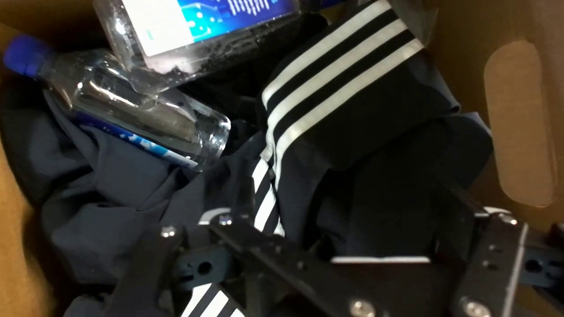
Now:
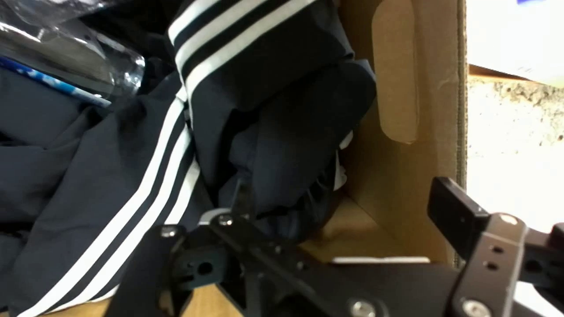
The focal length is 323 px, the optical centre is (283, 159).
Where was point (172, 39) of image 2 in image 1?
[266, 100]
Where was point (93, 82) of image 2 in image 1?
[183, 145]
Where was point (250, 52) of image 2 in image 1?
[347, 109]
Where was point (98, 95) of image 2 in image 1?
[188, 156]
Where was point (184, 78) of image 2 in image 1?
[276, 137]
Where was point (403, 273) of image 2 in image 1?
on the gripper
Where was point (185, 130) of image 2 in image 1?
[270, 190]
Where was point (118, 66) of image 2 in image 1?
[205, 129]
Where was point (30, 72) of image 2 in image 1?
[130, 136]
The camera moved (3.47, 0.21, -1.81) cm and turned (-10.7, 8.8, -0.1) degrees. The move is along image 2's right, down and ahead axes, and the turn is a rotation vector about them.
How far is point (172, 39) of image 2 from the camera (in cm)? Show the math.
Match in image 1: (266, 100)
Lens distortion: small
Corrected for the turn = (266, 100) rotated by (10.7, -8.8, 0.1) degrees = (213, 32)
Disparity in x = 213 - 172 = 41 px
Pixels from centre = 213 - 283 = -70 px
Depth = (focal length * move right - pixels from centre * move ahead) / disparity = (323 * 3.47 - (-70) * (-1.81)) / 41 = (1120.81 - 126.7) / 41 = 994.11 / 41 = 24.2 cm
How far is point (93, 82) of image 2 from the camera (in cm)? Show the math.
Match in image 1: (183, 145)
Lens distortion: small
Corrected for the turn = (183, 145) rotated by (10.7, -8.8, 0.1) degrees = (122, 80)
Disparity in x = 122 - 93 = 29 px
Pixels from centre = 122 - 283 = -161 px
Depth = (focal length * move right - pixels from centre * move ahead) / disparity = (323 * 3.47 - (-161) * (-1.81)) / 29 = (1120.81 - 291.41) / 29 = 829.4 / 29 = 28.6 cm
